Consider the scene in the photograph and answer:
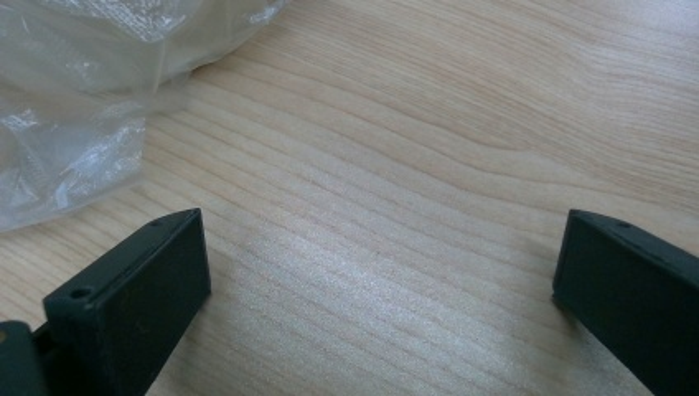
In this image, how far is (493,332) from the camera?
0.303ft

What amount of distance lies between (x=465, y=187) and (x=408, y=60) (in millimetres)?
55

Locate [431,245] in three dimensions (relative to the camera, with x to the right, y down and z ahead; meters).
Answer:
(0.024, 0.014, 0.103)

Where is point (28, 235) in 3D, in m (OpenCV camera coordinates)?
(-0.094, 0.011, 0.104)

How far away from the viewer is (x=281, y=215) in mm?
107

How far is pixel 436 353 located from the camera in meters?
0.090

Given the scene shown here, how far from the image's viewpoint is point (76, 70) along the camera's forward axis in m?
0.087

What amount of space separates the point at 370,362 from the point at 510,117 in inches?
3.55

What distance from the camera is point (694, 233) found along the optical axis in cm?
10.4

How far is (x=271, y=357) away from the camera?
0.296 feet

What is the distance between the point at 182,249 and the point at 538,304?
89mm

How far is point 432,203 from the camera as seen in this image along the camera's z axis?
108 millimetres

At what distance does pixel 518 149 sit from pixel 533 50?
0.047 meters

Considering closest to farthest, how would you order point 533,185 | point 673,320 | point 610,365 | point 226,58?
1. point 673,320
2. point 610,365
3. point 533,185
4. point 226,58

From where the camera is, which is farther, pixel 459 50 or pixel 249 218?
pixel 459 50

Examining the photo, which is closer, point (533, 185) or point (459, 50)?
point (533, 185)

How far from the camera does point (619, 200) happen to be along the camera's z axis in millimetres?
108

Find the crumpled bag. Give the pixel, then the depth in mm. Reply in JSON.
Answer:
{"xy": [75, 116], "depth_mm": 93}
